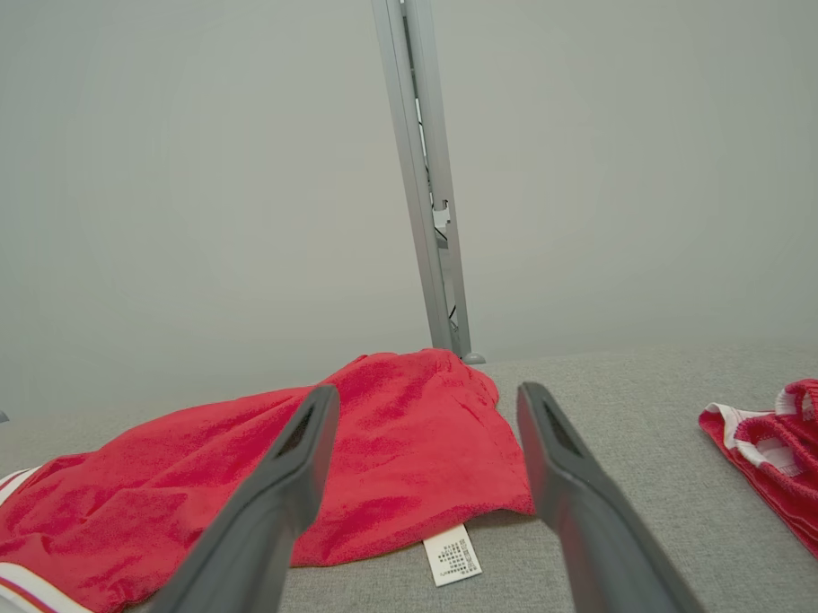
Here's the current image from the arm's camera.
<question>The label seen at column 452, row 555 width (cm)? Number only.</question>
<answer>2.5</answer>
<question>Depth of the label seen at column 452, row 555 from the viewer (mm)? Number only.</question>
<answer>235</answer>
